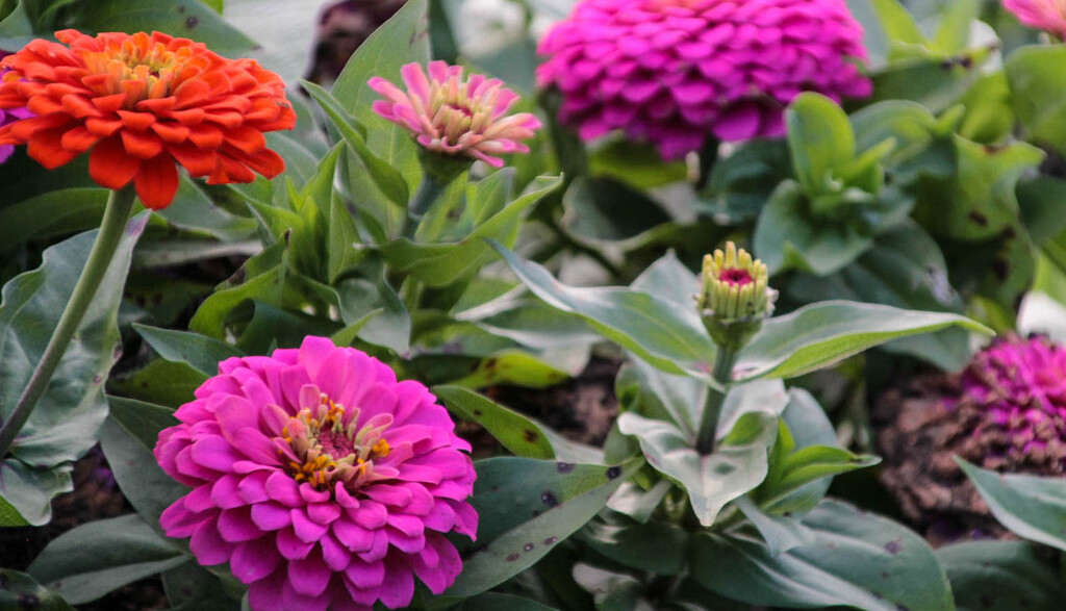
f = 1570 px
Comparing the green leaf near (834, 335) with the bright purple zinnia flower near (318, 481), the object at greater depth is the green leaf.
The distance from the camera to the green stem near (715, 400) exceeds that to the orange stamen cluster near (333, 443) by 0.073 m.
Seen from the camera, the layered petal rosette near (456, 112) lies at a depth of 0.381 m.
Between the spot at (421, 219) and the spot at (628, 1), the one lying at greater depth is the spot at (628, 1).
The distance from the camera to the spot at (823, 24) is 0.498 m.
